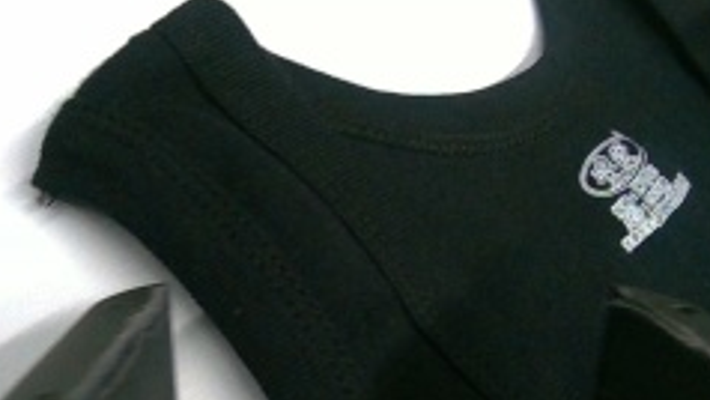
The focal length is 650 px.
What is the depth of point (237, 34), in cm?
13.6
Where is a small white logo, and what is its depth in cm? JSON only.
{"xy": [636, 189], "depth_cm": 15.3}
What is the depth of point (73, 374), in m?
0.067
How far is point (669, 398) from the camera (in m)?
0.082
